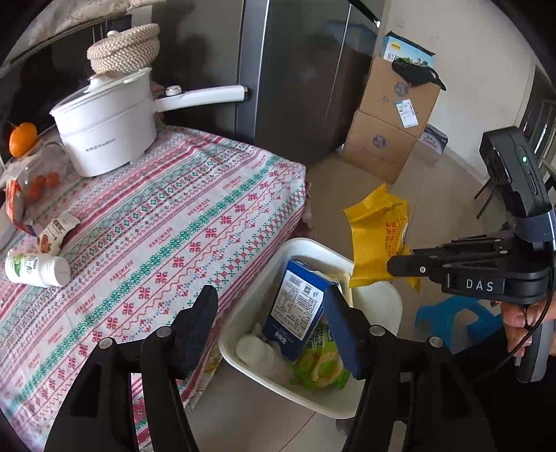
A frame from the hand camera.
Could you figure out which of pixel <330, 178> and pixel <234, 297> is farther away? Pixel <330, 178> lies farther out.
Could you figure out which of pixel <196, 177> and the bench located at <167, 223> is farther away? Pixel <196, 177> lies farther out.
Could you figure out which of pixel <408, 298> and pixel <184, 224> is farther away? Pixel <408, 298> lies farther out.
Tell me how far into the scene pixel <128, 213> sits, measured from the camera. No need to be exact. Roughly 0.28 meters from the viewpoint.
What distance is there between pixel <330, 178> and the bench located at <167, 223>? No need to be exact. Approximately 0.87 meters.
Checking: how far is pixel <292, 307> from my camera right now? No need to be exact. That's 0.32 meters.
